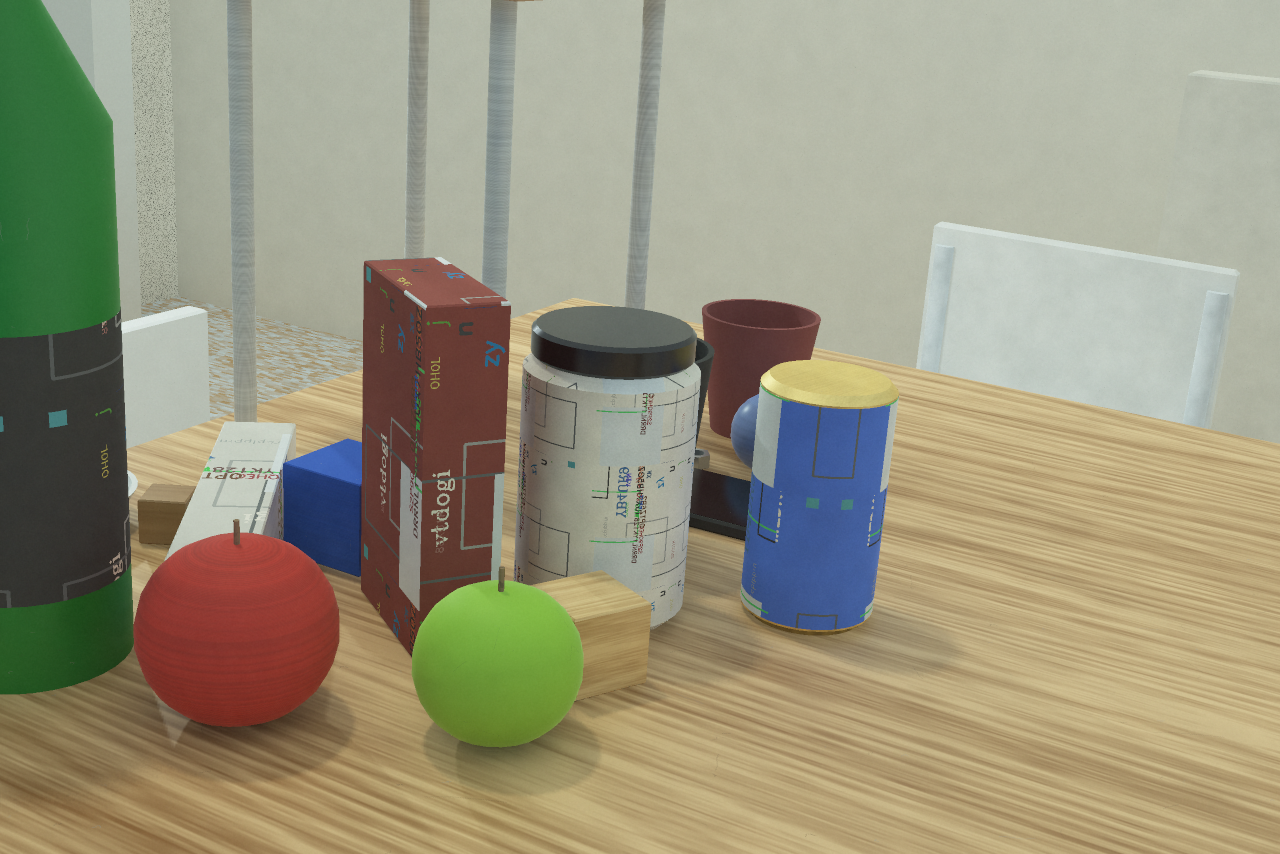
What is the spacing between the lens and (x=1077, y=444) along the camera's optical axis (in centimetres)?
106.8

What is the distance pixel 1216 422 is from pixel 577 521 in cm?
233.4

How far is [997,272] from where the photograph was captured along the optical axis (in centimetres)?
222.3

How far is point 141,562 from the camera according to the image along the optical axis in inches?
31.09

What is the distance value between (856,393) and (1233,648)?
9.30 inches

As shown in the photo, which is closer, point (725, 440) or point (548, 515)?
point (548, 515)

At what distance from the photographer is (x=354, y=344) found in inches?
176.72

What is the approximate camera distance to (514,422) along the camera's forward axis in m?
1.034

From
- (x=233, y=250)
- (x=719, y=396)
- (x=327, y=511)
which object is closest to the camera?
(x=327, y=511)

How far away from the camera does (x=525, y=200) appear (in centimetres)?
411.7

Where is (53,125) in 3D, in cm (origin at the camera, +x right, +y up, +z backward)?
(-22.3, 11.5, -59.8)

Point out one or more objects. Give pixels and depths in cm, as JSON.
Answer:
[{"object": "box", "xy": [430, 436], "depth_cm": 67.0}, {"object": "can", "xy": [818, 495], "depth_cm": 73.3}]

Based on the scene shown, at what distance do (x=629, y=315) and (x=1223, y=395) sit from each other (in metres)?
2.281

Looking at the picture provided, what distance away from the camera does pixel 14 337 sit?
610 millimetres

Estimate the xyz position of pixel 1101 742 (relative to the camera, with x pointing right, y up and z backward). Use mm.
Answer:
(200, -137, -679)

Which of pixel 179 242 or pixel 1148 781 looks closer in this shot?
pixel 1148 781

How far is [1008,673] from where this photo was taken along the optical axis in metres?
0.736

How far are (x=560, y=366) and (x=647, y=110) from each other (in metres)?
0.339
